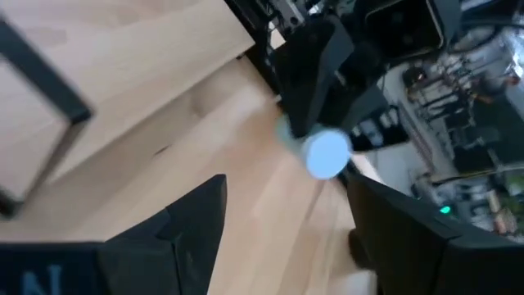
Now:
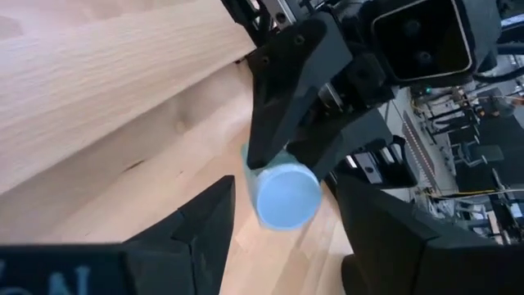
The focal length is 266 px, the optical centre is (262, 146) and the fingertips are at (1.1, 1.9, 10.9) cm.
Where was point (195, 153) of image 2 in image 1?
[210, 140]
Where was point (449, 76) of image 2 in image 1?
[428, 53]
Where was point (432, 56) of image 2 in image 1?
[413, 37]
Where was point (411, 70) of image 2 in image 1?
[397, 50]
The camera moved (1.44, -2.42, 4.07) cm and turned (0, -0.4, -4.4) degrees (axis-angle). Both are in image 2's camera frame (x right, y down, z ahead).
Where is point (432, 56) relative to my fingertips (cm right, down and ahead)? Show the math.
Match in image 1: (413, 37)
Lens distortion: small
Corrected for the turn = (413, 37) rotated by (0, 0.4, 4.4) degrees = (423, 49)
Disparity in x = 423 − 432 = -9 px, too small to triangulate
Estimated depth ≈ 14.4 cm
Right of the camera ≈ 9.4 cm
Down from the camera ≈ -4.9 cm
From the fingertips = (right, down, depth) − fingertips = (9.4, -4.9, 14.4) − (1.1, 1.9, 10.9) = (8.3, -6.8, 3.5) cm
Would closing now pinch that exact spot? no
